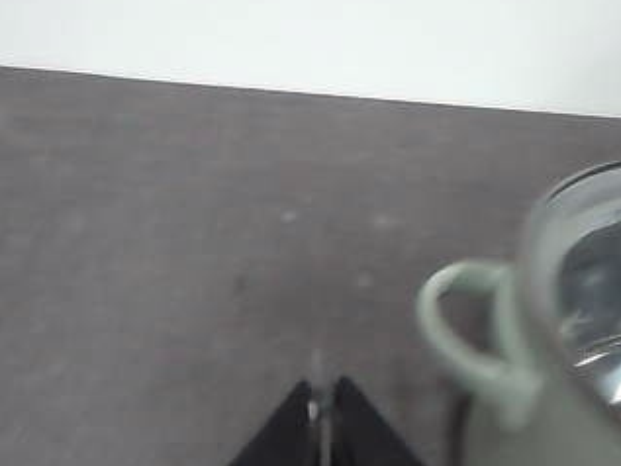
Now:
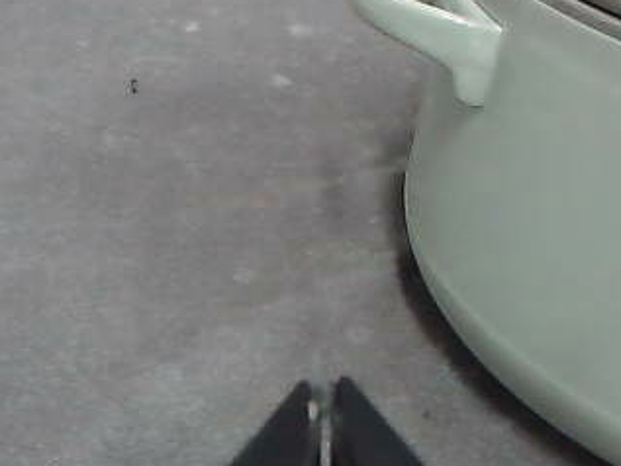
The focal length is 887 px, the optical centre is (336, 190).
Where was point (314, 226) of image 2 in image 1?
hidden
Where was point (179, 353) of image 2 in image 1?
out of view
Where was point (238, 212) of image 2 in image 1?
hidden
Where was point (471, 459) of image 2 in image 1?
out of view
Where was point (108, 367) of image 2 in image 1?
out of view
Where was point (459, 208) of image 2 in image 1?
out of view
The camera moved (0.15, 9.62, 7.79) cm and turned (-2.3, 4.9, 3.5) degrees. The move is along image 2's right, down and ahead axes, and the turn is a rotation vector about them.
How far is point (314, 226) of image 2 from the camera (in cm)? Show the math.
In image 1: hidden, so can't triangulate
Estimated depth ≈ 37.1 cm
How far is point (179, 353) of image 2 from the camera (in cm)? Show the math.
In image 1: out of view, so can't triangulate
Estimated depth ≈ 30.0 cm
